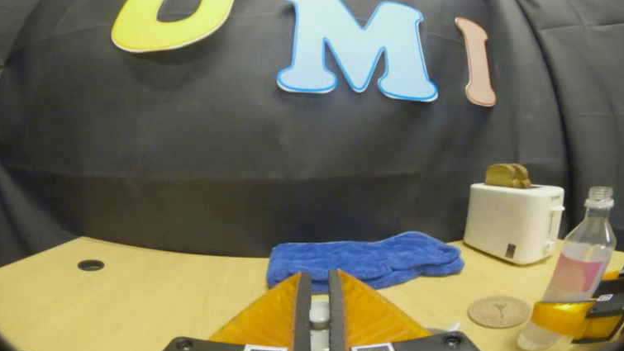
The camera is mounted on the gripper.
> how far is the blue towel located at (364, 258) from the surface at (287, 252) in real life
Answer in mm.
approx. 152 mm
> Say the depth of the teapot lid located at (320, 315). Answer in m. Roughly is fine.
approx. 0.09 m
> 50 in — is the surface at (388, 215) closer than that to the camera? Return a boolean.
true
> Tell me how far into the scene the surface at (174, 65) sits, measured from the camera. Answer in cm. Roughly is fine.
approx. 48 cm
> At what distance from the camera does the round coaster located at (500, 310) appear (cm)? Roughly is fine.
approx. 25 cm
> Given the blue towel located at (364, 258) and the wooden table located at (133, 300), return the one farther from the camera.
the blue towel
